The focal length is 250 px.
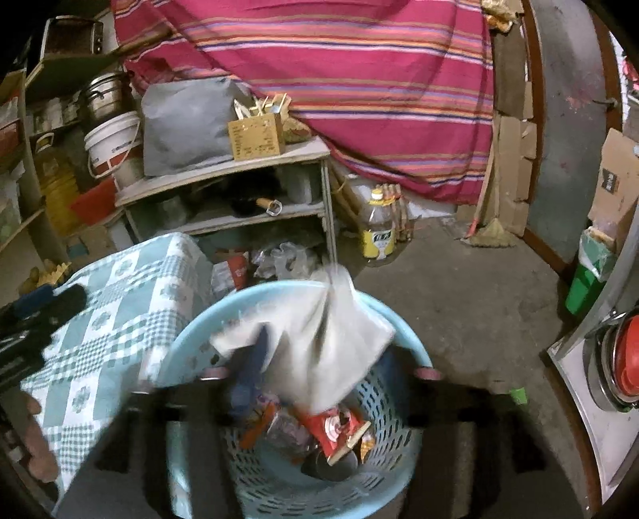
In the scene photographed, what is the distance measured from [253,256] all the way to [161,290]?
25.62 inches

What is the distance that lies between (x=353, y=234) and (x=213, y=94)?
851mm

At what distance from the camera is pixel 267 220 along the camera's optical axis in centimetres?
79.0

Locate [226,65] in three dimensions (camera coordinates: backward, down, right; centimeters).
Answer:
(-71.5, -80.8, -38.6)

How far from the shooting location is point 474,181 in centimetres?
114.1

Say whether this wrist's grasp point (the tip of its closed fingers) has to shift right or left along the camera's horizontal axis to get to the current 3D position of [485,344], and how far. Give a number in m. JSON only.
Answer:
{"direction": "right", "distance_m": 0.578}

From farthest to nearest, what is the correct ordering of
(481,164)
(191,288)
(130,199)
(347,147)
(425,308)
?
(481,164)
(347,147)
(425,308)
(130,199)
(191,288)

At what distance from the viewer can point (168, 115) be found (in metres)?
0.595

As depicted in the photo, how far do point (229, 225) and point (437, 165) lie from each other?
0.996m

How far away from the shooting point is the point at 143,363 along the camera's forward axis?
20.9 centimetres

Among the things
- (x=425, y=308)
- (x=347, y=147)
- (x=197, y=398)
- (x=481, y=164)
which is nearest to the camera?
(x=197, y=398)

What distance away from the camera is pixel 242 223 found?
0.793 metres

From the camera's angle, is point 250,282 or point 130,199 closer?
point 130,199

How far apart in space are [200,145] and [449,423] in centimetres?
86.6

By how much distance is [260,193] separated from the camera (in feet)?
2.574

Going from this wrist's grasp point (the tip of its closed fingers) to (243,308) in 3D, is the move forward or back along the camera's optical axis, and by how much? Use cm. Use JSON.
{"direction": "forward", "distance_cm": 13.5}

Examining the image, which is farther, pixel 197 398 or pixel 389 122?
pixel 389 122

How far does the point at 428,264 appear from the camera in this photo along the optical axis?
1.057 metres

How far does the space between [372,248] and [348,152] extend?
447 millimetres

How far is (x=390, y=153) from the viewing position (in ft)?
3.302

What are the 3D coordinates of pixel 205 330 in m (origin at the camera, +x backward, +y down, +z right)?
(-0.236, 0.074, -0.123)

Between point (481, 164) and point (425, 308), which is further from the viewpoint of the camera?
point (481, 164)

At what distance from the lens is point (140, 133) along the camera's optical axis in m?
0.748

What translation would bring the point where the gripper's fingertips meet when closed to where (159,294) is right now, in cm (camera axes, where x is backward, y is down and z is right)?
(-17.6, 1.2, -23.9)

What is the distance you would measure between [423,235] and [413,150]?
18.28 inches

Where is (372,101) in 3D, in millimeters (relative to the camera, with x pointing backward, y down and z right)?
(-854, -673, 215)

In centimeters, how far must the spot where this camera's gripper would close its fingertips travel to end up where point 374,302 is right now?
12.1
